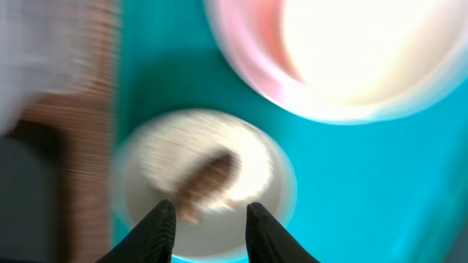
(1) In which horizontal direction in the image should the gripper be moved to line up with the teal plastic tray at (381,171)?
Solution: right
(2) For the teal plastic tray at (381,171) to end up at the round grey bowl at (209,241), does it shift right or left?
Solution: left
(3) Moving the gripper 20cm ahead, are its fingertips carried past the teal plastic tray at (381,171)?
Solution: Yes.
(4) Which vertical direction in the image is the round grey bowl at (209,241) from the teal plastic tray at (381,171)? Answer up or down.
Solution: down
